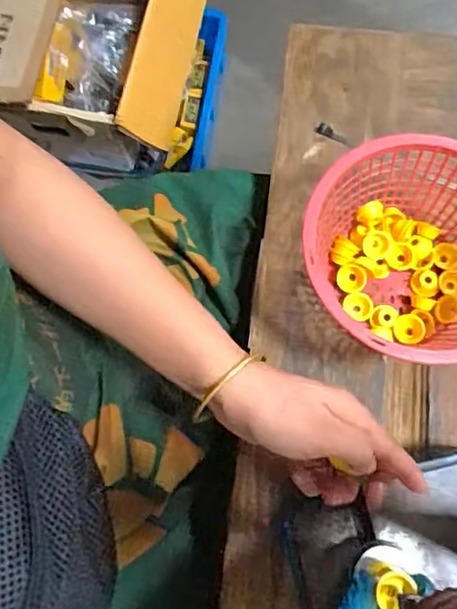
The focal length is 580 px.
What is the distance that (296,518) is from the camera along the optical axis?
43.8 centimetres

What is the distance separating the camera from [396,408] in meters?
0.49

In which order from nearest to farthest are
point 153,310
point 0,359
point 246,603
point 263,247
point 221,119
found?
point 0,359
point 153,310
point 246,603
point 263,247
point 221,119

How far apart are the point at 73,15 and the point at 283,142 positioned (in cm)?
54.6

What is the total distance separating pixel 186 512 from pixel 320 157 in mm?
341

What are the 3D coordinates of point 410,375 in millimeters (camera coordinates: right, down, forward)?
(150, 58, 490)

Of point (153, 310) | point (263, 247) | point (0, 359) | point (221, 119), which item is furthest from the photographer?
point (221, 119)

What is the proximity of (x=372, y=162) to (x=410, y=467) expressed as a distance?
0.22 m

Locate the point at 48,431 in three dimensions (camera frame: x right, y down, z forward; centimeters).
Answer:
(-11.5, 8.0, 38.4)

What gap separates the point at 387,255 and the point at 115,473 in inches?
11.21

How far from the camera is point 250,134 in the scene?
48.67 inches

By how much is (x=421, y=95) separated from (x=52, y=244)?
1.303 feet

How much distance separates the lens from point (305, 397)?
357 millimetres

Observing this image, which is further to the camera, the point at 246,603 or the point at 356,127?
the point at 356,127

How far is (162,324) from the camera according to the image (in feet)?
1.21

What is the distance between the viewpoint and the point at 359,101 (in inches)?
22.39

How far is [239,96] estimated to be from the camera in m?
1.22

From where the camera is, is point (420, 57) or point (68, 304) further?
point (420, 57)

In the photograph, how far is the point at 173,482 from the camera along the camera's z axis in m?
0.48

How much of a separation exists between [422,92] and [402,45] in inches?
2.34

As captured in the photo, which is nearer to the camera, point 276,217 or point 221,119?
point 276,217

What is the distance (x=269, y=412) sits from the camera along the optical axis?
0.35m

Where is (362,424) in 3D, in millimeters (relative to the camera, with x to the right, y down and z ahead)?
(83, 73, 370)
